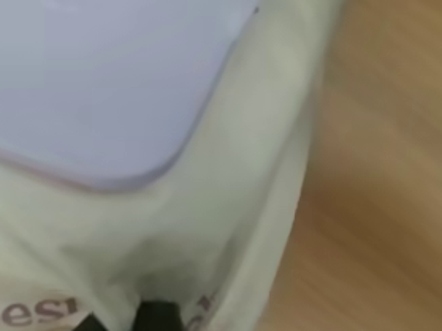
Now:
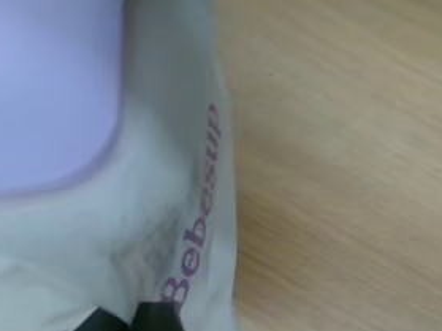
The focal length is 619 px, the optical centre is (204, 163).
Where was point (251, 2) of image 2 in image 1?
[364, 51]
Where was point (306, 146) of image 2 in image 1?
[407, 203]
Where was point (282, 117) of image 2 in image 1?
[386, 171]
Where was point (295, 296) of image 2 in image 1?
out of view
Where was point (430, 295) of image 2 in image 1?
out of view
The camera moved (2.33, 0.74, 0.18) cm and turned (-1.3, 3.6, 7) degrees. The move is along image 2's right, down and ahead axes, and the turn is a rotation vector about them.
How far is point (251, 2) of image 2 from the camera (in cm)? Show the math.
Match in image 1: (364, 51)
Lens distortion: small
Corrected for the turn = (364, 51) rotated by (1.3, -3.6, -7) degrees = (308, 22)
Shift in x = 308 − 251 = 57 px
Pixels from centre = 308 − 204 = 104 px
Depth = (focal length × move right − pixels from centre × move ahead) / shift = (619 × 2.33 − 104 × 0.18) / 57 = (1442.27 − 18.72) / 57 = 1423.55 / 57 = 25.0 cm
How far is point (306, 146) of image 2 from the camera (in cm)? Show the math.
Match in image 1: (407, 203)
Lens distortion: small
Corrected for the turn = (407, 203) rotated by (1.3, -3.6, -7) degrees = (367, 166)
Shift in x = 367 − 306 = 61 px
Pixels from centre = 367 − 204 = 163 px
Depth = (focal length × move right − pixels from centre × move ahead) / shift = (619 × 2.33 − 163 × 0.18) / 61 = (1442.27 − 29.34) / 61 = 1412.93 / 61 = 23.2 cm
